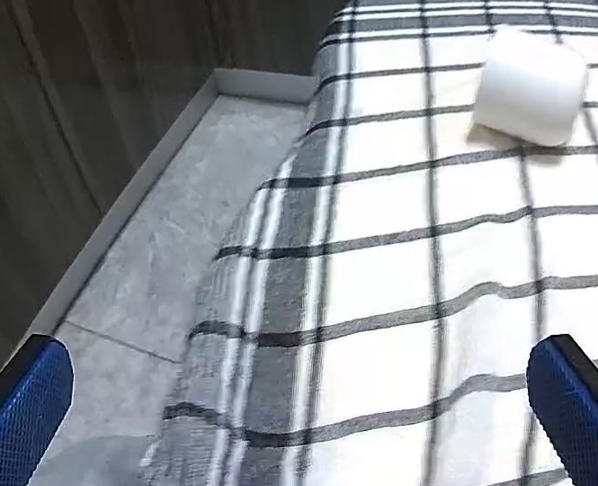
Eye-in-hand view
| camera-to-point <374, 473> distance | 214 mm |
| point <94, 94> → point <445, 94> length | 574 mm |
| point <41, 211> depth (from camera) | 710 mm |
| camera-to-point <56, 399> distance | 102 mm |
